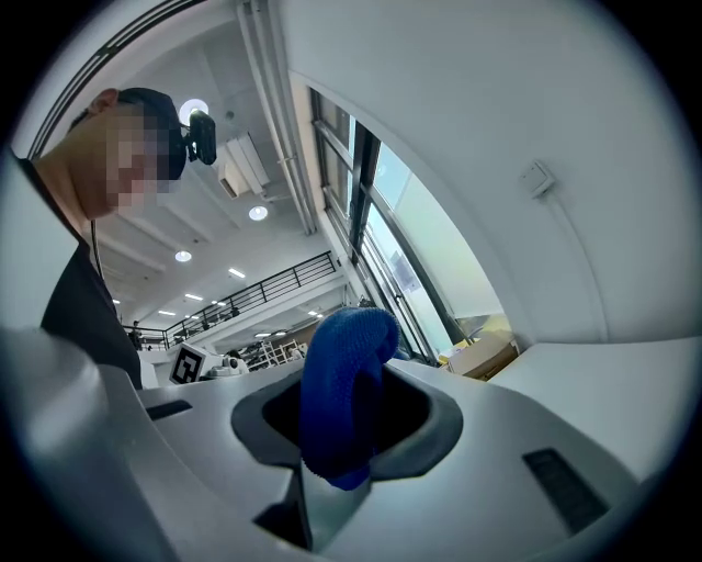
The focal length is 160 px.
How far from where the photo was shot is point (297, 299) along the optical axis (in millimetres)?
4954

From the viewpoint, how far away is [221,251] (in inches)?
196.93

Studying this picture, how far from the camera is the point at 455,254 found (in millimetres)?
1118

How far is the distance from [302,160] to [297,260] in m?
3.124

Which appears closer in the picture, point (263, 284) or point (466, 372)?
point (466, 372)

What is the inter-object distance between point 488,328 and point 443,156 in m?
1.260

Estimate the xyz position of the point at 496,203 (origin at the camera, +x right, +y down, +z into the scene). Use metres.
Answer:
(0.496, -0.253, 0.429)

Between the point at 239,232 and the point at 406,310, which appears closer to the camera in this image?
the point at 406,310

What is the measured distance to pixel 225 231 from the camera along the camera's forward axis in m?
4.869

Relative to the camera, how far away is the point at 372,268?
10.179 ft

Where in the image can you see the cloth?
(343, 393)

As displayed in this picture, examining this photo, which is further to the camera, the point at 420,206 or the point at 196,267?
the point at 196,267

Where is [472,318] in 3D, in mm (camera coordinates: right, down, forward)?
(1032, 353, 1205)

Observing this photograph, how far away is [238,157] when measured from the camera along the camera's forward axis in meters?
2.732

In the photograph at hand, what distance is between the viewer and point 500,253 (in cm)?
48.3

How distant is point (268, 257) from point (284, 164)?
314.8 cm

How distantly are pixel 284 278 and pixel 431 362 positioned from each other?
4726 millimetres

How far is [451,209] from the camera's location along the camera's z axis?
24.20 inches
